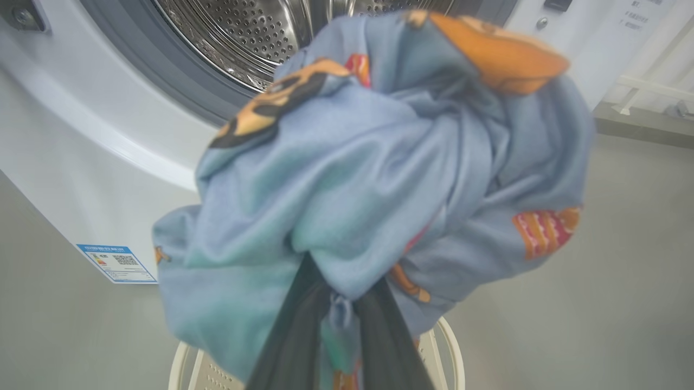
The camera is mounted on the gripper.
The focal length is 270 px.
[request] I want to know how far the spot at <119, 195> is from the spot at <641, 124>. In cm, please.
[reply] 194.3
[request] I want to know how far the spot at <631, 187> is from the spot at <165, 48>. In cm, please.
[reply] 138.1
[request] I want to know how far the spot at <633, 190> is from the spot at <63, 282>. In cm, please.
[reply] 157.9
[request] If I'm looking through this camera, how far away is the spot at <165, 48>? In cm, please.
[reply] 21.5
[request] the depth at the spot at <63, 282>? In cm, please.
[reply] 41.4
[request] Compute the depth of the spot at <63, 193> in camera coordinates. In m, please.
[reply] 0.268
